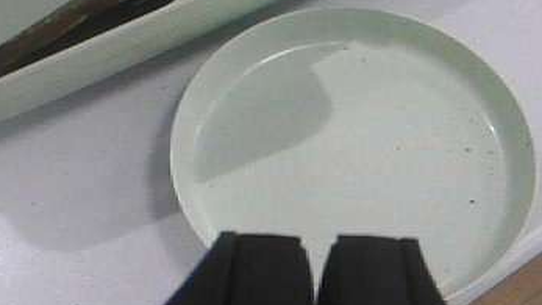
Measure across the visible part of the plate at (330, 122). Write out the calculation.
Actual size ≈ 18.4 cm
Edges: (179, 109), (535, 177)
Size in the image = √((535 − 179)² + (177 − 109)²) = 362 px
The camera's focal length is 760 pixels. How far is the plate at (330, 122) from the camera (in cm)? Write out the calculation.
Depth = focal length × actual size ÷ size in the image = 760 × 18.4 ÷ 362 = 38.6 cm
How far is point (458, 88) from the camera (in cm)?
42.7
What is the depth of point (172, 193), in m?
0.39
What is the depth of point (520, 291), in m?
1.21
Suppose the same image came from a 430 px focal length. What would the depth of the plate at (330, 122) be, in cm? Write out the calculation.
Depth = focal length × actual size ÷ size in the image = 430 × 18.4 ÷ 362 = 21.9 cm
